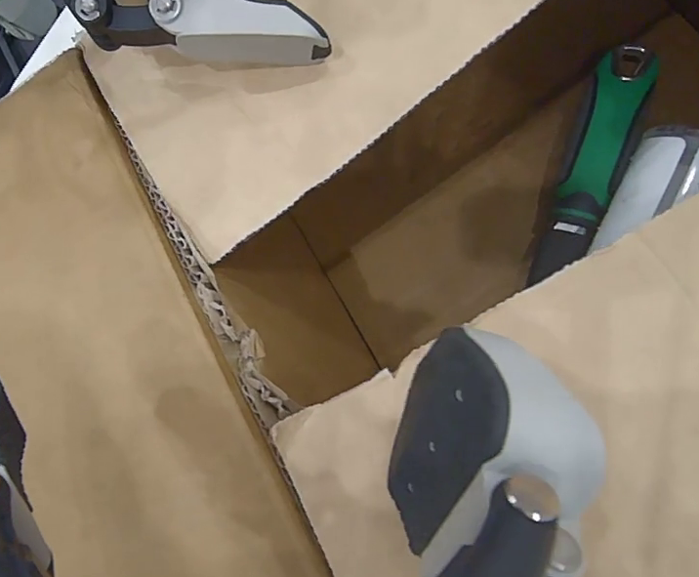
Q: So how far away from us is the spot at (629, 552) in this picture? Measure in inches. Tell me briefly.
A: Along the camera's viewing axis, the spot at (629, 552) is 4.3 inches out.
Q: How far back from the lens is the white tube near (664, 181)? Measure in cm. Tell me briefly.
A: Relative to the camera, the white tube near (664, 181) sits at a depth of 22.0 centimetres.
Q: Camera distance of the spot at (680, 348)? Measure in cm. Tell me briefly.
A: Measured from the camera, the spot at (680, 348) is 11.1 centimetres away.
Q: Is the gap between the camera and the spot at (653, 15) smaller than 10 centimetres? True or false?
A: false
